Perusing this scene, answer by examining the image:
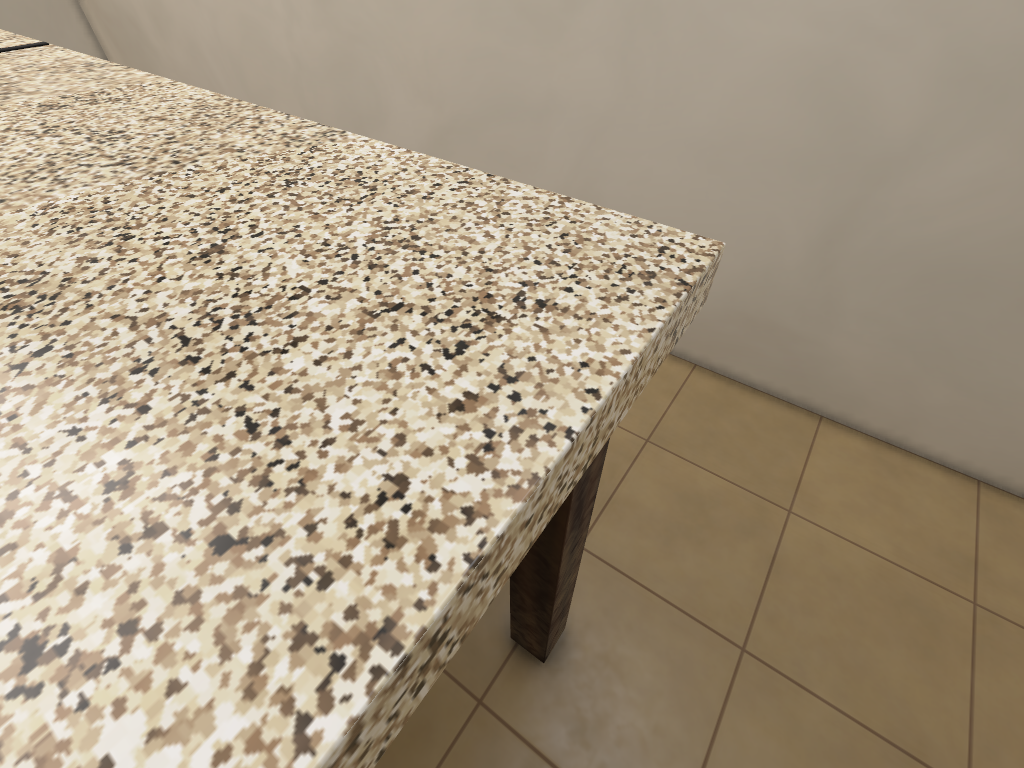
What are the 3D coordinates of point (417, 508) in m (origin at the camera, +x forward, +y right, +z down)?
(0.177, -0.035, 0.046)

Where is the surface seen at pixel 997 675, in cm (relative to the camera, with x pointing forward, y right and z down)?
(78.4, 80.1, 48.1)

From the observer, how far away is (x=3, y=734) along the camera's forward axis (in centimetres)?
12.9

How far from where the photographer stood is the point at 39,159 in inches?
16.25

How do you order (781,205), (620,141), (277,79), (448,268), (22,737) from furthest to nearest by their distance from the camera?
(277,79) → (620,141) → (781,205) → (448,268) → (22,737)

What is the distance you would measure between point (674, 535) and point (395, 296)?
0.867m

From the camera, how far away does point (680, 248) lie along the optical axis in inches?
12.06

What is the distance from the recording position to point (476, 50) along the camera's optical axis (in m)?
1.138

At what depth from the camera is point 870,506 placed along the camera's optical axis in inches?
39.40

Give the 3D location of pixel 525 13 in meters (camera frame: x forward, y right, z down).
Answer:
(1.023, 0.029, -0.797)

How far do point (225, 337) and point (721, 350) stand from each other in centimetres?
120.5

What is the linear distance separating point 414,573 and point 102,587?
0.336 ft

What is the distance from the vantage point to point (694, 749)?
2.352ft

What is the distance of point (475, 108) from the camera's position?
1234 millimetres

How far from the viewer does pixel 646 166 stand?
1.064m

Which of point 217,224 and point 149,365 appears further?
point 217,224

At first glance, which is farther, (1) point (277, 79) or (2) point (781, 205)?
(1) point (277, 79)

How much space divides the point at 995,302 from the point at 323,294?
1.129m

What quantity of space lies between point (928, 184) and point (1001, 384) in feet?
1.400

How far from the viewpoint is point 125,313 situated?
26.0 centimetres

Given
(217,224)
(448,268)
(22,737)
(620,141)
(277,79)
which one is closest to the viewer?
(22,737)

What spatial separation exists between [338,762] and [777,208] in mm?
1113

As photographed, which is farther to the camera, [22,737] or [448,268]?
[448,268]
